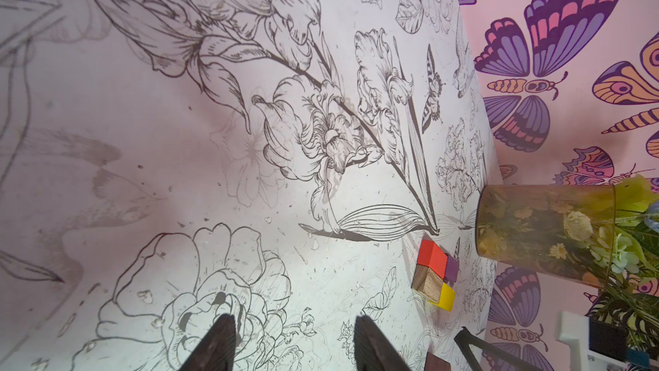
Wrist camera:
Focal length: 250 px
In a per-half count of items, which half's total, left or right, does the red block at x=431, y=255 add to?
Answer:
right
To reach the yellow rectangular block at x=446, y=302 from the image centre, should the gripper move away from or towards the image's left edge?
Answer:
away from
